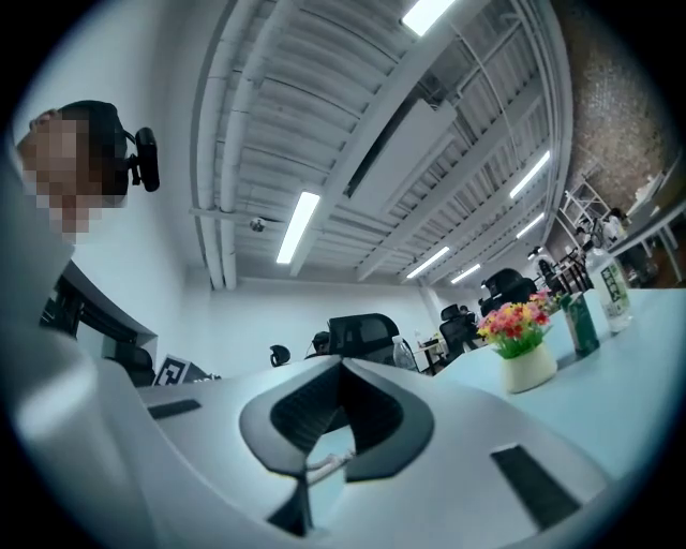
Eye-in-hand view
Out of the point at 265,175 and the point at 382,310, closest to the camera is the point at 265,175.
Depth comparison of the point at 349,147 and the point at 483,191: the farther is the point at 483,191.
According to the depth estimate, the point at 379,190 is 1.92m from the camera.
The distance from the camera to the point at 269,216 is 2.26m.
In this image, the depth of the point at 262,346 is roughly 2.39m.
